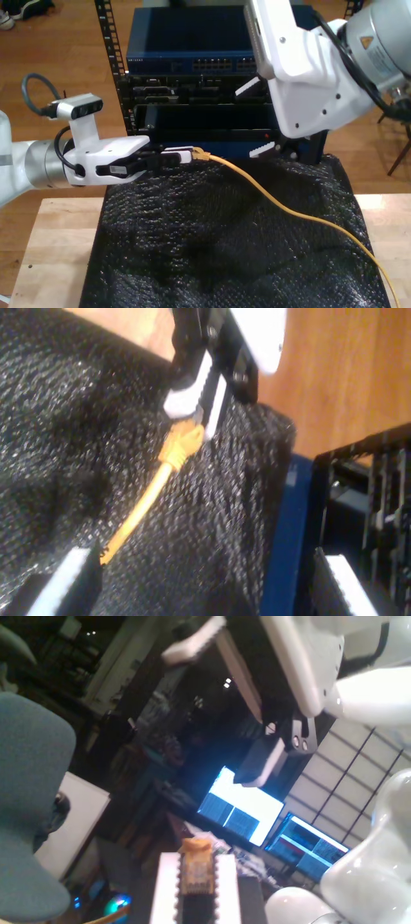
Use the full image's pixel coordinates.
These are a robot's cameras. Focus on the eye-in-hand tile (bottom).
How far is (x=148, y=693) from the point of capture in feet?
8.77

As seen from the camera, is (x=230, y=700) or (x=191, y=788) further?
(x=230, y=700)

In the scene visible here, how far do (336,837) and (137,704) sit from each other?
1542mm

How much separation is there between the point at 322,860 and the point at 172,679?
1723 millimetres

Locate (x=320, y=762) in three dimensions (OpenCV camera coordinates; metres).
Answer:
(0.693, -0.067, 2.390)

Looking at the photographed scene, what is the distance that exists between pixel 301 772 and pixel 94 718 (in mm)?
1420

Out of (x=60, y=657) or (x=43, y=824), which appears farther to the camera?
(x=60, y=657)

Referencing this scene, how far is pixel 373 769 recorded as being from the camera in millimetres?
2408

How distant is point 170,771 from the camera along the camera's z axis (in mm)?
2885

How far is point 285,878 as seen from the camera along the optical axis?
217.5cm

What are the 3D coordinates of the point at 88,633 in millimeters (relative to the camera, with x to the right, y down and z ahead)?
(-953, -1138, 3211)

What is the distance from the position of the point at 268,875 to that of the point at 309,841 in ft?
1.11

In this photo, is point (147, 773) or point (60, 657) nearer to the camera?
point (147, 773)

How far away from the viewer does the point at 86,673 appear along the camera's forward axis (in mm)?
3199

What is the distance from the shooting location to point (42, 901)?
1.23m

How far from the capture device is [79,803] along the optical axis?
215.9 cm

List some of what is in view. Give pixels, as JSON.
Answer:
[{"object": "plug", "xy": [195, 869]}]

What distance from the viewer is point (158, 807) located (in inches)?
95.74
